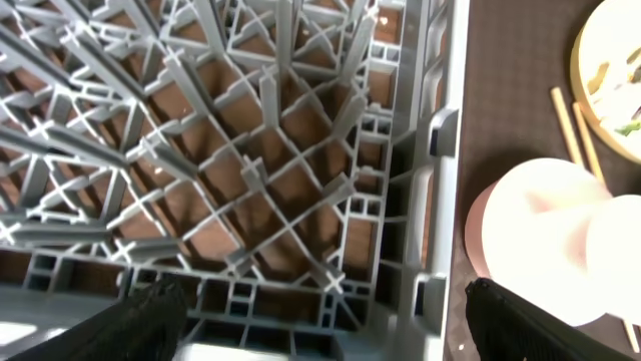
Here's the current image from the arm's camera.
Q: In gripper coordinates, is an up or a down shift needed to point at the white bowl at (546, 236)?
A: Down.
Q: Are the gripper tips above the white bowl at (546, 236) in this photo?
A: No.
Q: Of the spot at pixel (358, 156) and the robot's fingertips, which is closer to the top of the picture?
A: The spot at pixel (358, 156).
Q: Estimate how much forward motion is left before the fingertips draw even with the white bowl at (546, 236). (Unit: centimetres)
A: 10.9 centimetres.
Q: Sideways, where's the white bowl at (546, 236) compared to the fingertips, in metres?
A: Right: 0.151 metres.
